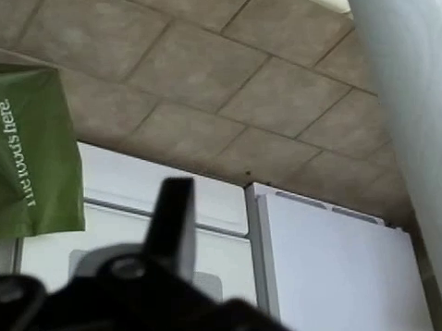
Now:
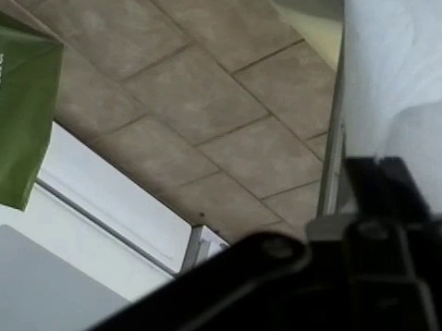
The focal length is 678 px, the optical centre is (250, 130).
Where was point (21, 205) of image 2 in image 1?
[81, 226]
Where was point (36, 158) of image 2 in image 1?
[76, 180]
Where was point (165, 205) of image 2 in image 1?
[212, 178]
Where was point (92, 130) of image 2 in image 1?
[116, 136]
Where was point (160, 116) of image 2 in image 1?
[172, 98]
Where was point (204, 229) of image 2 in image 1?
[255, 185]
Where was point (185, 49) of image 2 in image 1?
[168, 28]
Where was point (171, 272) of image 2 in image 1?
[240, 234]
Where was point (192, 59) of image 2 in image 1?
[178, 34]
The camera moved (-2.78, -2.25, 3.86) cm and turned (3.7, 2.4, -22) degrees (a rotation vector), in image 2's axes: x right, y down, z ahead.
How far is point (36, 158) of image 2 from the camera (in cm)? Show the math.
Match in image 1: (76, 180)
Lens distortion: small
With the camera's turn undone = (76, 180) rotated by (-3.7, -2.4, 22) degrees = (31, 148)
Parallax in y = 148 - 158 = -10 px
Pixels from centre = 148 - 130 = 18 px
Depth = (focal length * move down - pixels from centre * move ahead) / parallax = (678 * (-2.25) - 18 * 3.86) / (-10) = (-1525.5 - 69.48) / (-10) = -1594.98 / (-10) = 159.5 cm
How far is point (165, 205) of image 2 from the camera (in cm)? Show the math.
Match in image 1: (212, 178)
Lens distortion: small
With the camera's turn undone = (212, 178) rotated by (-3.7, -2.4, 22) degrees = (160, 198)
Parallax in y = 198 - 205 = -7 px, too small to triangulate
Estimated depth ~ 232.2 cm
